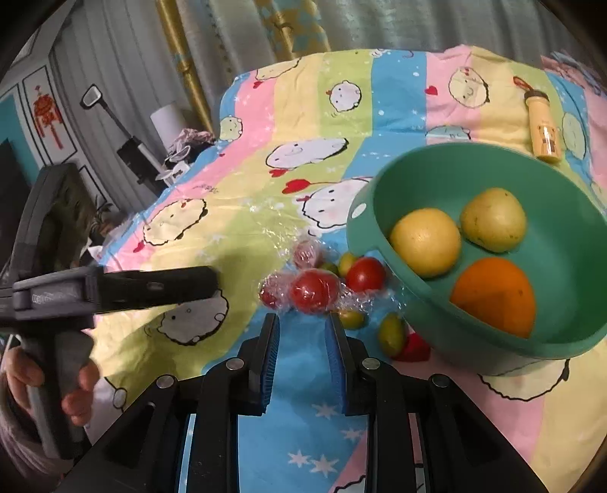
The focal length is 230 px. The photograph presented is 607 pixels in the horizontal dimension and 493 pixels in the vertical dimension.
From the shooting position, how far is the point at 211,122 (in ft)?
3.173

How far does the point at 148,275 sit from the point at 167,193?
467 mm

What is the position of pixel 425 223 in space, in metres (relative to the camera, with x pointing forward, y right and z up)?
(0.147, 0.087, 0.025)

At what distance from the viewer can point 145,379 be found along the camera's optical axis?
0.163 meters

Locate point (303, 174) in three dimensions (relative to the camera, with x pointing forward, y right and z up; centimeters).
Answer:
(35.3, 0.3, 13.4)

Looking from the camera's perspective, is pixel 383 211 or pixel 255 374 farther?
pixel 383 211

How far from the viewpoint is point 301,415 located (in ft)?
0.399

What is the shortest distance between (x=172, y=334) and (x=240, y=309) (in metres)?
0.076

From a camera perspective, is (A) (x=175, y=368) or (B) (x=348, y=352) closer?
(B) (x=348, y=352)

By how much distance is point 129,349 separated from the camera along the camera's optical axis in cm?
18.9

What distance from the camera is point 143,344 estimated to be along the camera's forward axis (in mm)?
189

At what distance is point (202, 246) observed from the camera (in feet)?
0.946

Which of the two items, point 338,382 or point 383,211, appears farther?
point 383,211

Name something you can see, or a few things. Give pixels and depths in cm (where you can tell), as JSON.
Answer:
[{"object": "wrapped tomato", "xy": [314, 290], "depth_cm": 15.4}, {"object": "green bowl", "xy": [562, 341]}]

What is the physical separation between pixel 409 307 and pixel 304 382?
8.3 centimetres

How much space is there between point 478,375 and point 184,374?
0.220m

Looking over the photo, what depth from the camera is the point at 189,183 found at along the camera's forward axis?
1.543 ft

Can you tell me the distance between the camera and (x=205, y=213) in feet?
1.157
